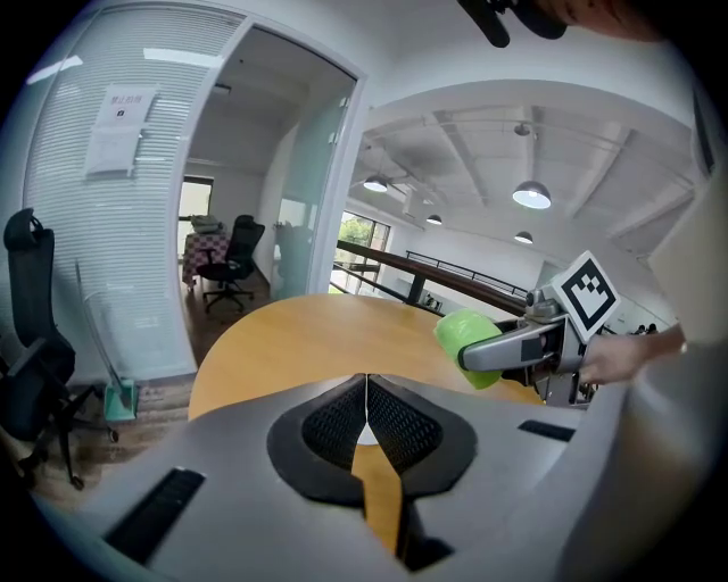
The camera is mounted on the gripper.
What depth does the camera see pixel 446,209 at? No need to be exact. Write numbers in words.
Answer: Six hundred four centimetres.
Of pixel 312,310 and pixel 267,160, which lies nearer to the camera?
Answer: Pixel 312,310.
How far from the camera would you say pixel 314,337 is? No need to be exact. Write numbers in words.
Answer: Forty-eight centimetres.
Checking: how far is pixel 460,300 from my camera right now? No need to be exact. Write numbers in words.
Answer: Five hundred twenty-one centimetres.
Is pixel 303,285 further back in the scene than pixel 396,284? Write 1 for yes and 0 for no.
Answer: 0
